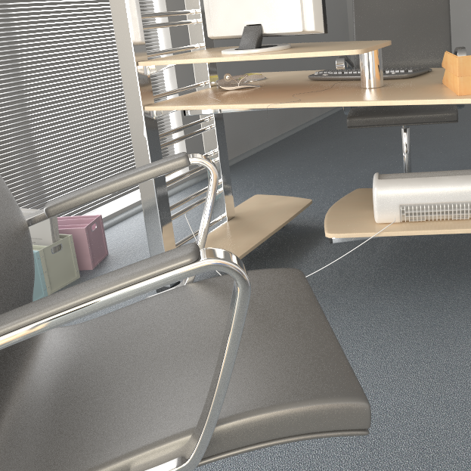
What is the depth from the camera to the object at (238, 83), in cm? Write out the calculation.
Opposite edges: (217, 81), (265, 79)
True span parallel to the image plane: about 19.3 cm
Span in the image = sqrt((265 - 217)^2 + (81 - 79)^2) = 48 px
Focal length: about 670 px
Depth = focal length * true span / span in the image = 670 * 19.3 / 48 = 269.4 cm
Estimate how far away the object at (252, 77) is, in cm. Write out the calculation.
Opposite edges: (240, 80), (266, 77)
True span parallel to the image plane: about 11.2 cm
Span in the image = sqrt((266 - 240)^2 + (80 - 77)^2) = 26 px
Depth = focal length * true span / span in the image = 670 * 11.2 / 26 = 288.6 cm
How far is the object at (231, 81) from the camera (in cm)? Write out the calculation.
Opposite edges: (217, 86), (249, 86)
True span parallel to the image plane: about 13.2 cm
Span in the image = 249 - 217 = 32 px
Depth = focal length * true span / span in the image = 670 * 13.2 / 32 = 276.4 cm
